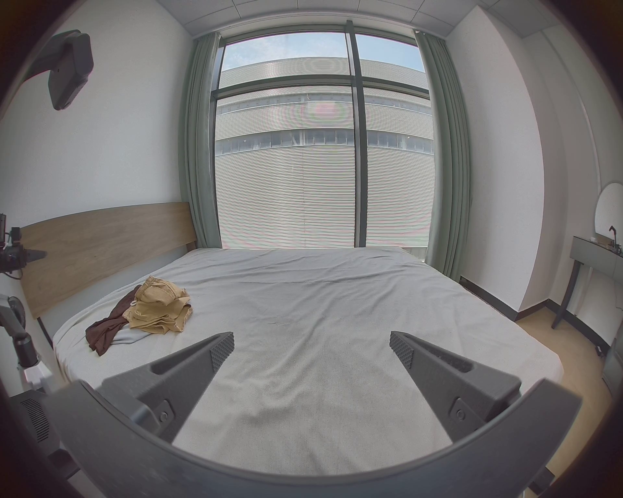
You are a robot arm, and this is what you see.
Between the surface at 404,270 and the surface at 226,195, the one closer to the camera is the surface at 404,270.
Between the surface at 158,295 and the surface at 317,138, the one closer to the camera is the surface at 158,295.
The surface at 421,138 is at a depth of 125 cm.
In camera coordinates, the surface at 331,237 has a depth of 162 cm.
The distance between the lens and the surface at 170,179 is 120 cm.
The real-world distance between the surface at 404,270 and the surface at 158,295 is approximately 121 cm.
